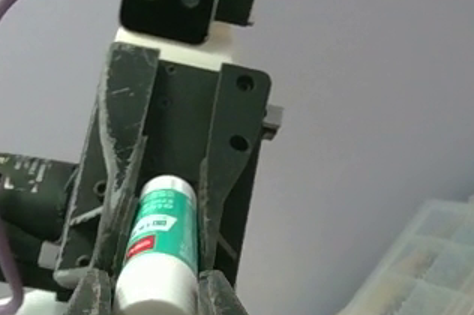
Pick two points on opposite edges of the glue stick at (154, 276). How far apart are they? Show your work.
Actual size ≈ 1.7 cm
Opposite edges: (119, 276), (195, 276)
Size in pixels = 195 − 119 = 76 px
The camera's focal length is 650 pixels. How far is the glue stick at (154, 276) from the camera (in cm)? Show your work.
Distance from the camera = focal length × actual size / size in pixels = 650 × 1.7 / 76 = 14.5 cm
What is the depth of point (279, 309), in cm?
81.7
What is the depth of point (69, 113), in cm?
70.2
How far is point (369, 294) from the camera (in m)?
0.689
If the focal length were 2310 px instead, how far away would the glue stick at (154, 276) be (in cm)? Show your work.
Distance from the camera = focal length × actual size / size in pixels = 2310 × 1.7 / 76 = 51.7 cm
